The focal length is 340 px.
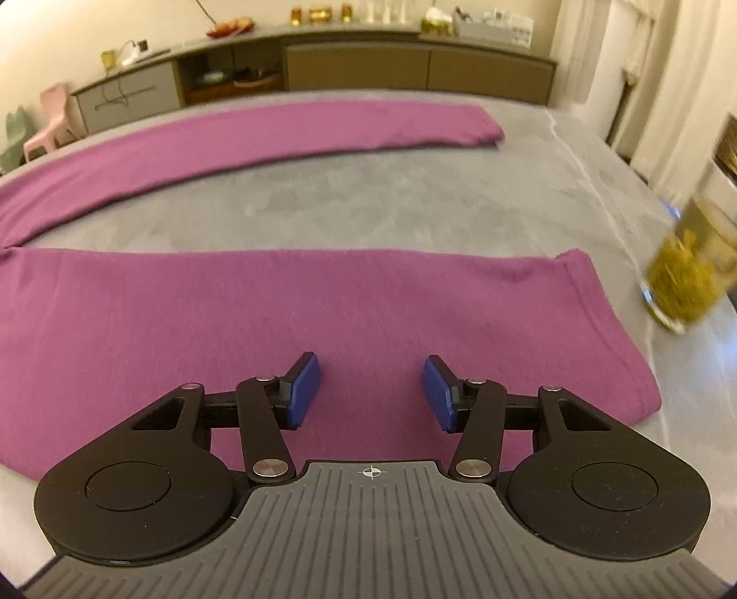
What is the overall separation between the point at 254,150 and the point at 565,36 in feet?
5.183

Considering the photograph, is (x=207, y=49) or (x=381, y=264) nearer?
(x=381, y=264)

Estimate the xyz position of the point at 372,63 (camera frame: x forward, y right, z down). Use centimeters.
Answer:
(109.9, -1.2, -90.4)

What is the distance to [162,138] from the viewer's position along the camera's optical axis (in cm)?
32.9

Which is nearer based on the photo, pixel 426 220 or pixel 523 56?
pixel 426 220

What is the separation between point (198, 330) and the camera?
17.2 centimetres

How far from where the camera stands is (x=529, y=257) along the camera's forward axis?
0.686 feet

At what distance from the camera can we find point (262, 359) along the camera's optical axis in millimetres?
163

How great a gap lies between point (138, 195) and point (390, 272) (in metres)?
0.255

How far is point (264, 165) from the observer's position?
0.276m

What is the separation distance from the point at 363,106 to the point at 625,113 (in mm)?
1544

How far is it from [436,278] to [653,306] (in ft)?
0.543

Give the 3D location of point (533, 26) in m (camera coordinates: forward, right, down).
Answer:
(1.116, 0.753, -1.302)

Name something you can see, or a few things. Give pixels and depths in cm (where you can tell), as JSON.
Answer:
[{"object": "glass", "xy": [686, 272]}, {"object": "grey tabletop", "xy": [368, 203], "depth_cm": 23.9}, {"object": "purple trousers", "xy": [276, 314], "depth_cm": 18.0}]

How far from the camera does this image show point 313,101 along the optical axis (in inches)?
14.43

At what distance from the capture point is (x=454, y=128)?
32.4 centimetres

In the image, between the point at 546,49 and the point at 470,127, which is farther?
the point at 546,49

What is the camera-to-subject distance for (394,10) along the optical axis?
3.573ft
